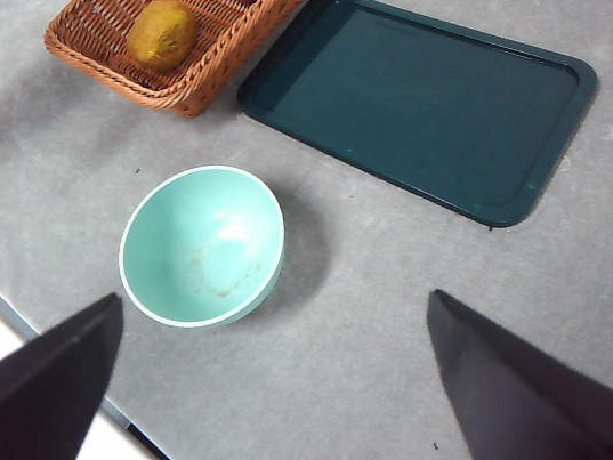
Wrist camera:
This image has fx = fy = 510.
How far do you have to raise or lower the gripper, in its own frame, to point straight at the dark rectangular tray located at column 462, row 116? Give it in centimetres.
Down 2.7 centimetres.

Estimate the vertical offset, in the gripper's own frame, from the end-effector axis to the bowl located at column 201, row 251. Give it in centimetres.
Down 12.6 centimetres.

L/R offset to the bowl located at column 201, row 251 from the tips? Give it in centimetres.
Left 5.9 centimetres.

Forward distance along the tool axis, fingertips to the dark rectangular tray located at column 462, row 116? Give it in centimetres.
30.2 centimetres.

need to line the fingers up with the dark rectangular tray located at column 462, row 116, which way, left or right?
Right.

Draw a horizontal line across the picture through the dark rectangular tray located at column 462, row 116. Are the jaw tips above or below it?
Below.

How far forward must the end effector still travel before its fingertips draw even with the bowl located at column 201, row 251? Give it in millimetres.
258 millimetres.

